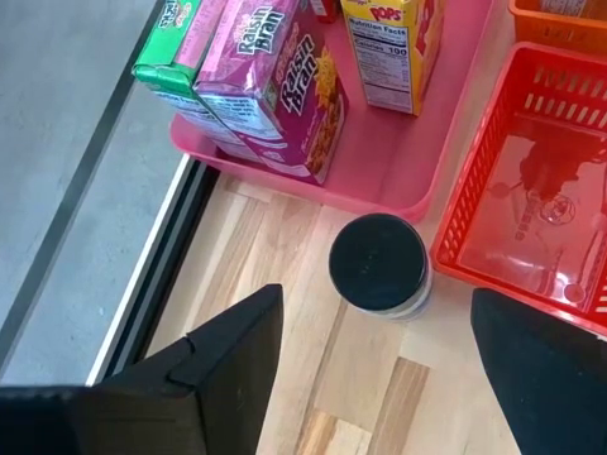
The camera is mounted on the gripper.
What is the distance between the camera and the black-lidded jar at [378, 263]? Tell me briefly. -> Somewhere near 18 cm.
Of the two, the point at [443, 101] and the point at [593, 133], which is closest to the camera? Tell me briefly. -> The point at [593, 133] is closer to the camera.
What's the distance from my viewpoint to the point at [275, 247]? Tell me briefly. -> Roughly 32 cm.
